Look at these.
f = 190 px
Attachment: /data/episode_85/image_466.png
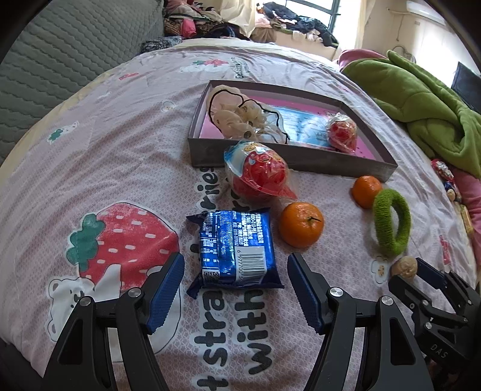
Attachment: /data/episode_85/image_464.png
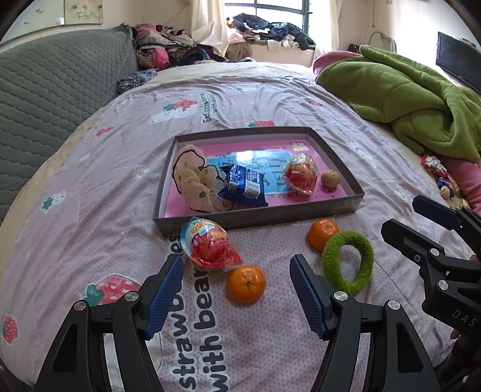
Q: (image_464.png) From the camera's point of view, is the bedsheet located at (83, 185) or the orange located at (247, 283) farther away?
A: the bedsheet
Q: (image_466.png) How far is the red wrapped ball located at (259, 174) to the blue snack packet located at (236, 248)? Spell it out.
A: six centimetres
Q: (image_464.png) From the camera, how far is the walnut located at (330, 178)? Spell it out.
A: twenty-eight centimetres
